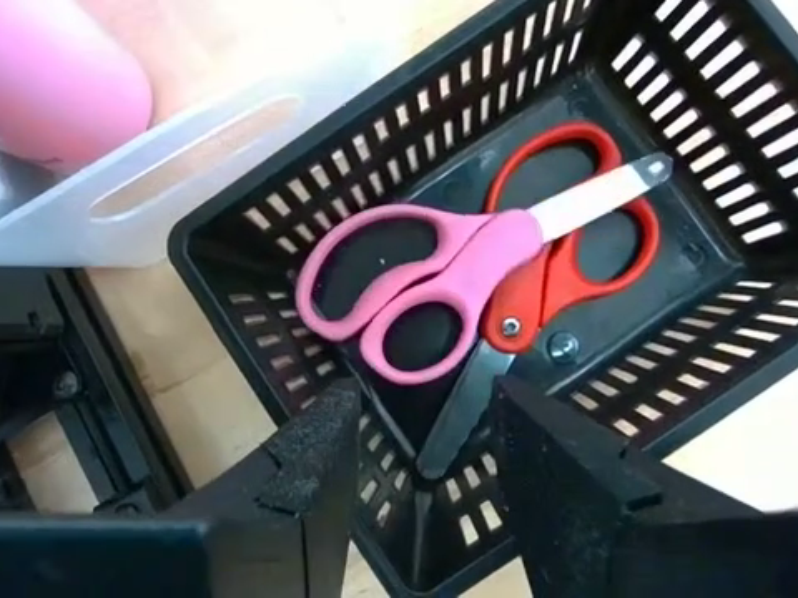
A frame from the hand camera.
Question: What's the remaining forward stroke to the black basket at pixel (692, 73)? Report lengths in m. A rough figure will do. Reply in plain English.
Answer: Approx. 0.07 meters.

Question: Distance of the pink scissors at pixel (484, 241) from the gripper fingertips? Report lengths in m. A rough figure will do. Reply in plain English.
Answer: Something like 0.07 meters.

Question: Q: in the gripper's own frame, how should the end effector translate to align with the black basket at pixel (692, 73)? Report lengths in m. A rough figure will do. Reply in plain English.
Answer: Approximately 0.08 meters right and 0.06 meters up.

